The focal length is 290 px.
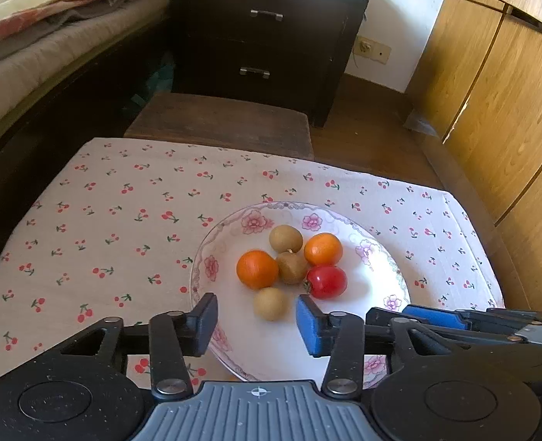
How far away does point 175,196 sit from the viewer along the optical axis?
30.3 cm

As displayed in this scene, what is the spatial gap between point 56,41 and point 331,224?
427 millimetres

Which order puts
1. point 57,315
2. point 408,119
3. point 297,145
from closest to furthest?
point 57,315
point 297,145
point 408,119

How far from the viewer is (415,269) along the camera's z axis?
0.298 meters

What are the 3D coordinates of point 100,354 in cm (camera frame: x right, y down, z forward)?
(-4.8, 3.7, 6.5)

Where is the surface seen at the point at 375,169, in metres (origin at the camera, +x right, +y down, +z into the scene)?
(0.348, -0.172, 0.907)

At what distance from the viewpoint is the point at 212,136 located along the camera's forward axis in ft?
1.285

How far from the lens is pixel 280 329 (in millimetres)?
217

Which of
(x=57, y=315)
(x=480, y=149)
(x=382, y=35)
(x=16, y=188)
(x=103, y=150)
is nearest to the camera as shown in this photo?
(x=57, y=315)

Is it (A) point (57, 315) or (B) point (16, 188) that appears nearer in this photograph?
(A) point (57, 315)

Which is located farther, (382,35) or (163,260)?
(382,35)

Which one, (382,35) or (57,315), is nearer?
(57,315)

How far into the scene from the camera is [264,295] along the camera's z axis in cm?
21.5

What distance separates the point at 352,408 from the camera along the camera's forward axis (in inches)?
2.01

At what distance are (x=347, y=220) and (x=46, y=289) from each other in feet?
0.950

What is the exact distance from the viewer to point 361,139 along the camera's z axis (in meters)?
1.017

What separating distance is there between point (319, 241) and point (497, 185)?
76.9cm

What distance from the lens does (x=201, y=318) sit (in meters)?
0.106

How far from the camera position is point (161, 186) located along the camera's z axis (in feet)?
1.013

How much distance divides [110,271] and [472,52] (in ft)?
3.937

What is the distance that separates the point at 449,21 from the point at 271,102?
34.20 inches

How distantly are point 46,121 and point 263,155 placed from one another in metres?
0.303

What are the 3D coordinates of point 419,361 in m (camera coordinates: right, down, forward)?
(0.041, 0.037, 0.064)
